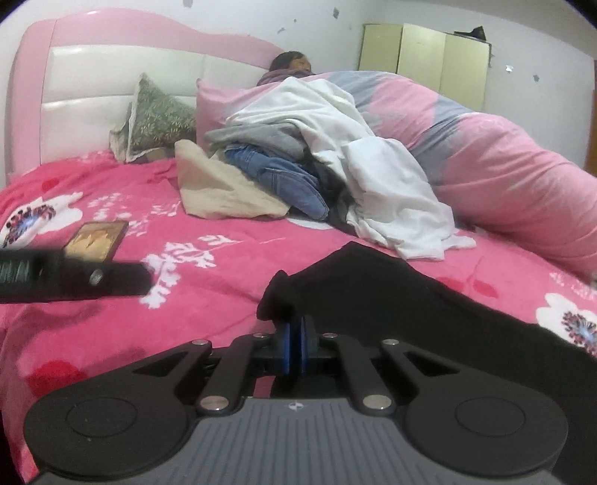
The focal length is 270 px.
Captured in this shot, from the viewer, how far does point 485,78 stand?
138.5cm

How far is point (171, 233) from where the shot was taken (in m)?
0.342

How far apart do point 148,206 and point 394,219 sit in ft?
1.393

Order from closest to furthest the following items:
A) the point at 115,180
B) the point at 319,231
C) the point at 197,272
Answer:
the point at 197,272 → the point at 319,231 → the point at 115,180

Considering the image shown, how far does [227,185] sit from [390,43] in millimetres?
2162

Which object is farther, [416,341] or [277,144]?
[277,144]

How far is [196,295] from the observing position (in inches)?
9.41

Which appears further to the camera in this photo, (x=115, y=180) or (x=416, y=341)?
(x=115, y=180)

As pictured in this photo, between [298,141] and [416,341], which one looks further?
[298,141]

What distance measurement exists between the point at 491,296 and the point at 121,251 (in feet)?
1.635

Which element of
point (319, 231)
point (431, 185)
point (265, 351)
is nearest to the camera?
point (265, 351)

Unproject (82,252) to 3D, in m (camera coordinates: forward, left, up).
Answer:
(0.253, 0.246, 0.005)

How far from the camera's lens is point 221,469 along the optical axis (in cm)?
3.9

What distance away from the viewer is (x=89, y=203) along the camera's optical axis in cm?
39.1

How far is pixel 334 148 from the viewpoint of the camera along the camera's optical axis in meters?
0.480

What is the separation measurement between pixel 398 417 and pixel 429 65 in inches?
92.19

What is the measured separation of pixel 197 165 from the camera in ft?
1.544

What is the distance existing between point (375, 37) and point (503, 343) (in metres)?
2.439

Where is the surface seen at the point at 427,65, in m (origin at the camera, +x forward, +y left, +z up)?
(1.576, -1.000, 1.451)

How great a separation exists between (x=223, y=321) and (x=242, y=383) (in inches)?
6.16

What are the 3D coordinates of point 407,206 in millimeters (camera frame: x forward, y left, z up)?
(462, -197, 89)

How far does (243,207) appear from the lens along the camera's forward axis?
1.413 ft

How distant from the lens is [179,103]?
732 millimetres
